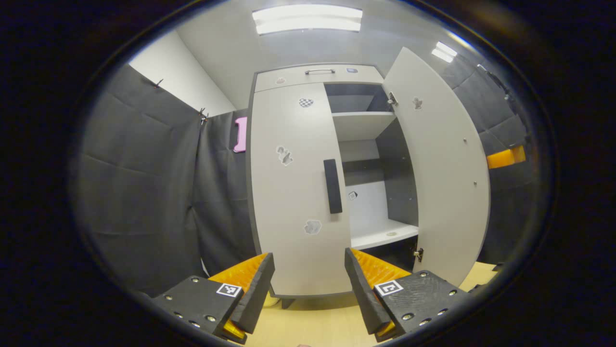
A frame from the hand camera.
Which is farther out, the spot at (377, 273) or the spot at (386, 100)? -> The spot at (386, 100), it's more distant.
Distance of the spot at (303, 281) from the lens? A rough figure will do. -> Around 14 inches.
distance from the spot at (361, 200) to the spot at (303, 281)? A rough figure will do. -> The distance is about 19 inches.
